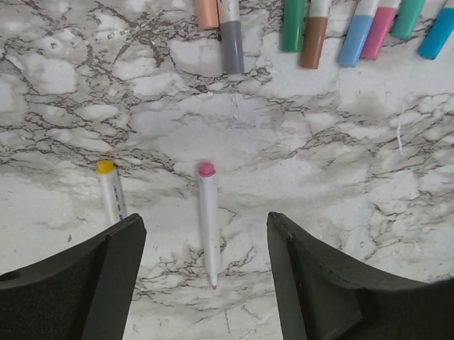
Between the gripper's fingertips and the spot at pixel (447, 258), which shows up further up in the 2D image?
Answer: The gripper's fingertips
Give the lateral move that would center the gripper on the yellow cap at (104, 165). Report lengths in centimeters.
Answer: Left 7.0 centimeters
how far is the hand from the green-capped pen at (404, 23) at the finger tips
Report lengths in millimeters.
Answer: Approx. 181 millimeters
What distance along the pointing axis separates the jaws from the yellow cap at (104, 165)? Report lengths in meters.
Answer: Approx. 0.059 meters
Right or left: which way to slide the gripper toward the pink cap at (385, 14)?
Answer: Right
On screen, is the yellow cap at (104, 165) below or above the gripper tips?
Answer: Above
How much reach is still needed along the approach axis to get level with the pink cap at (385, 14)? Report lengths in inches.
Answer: Approx. 4.8 inches
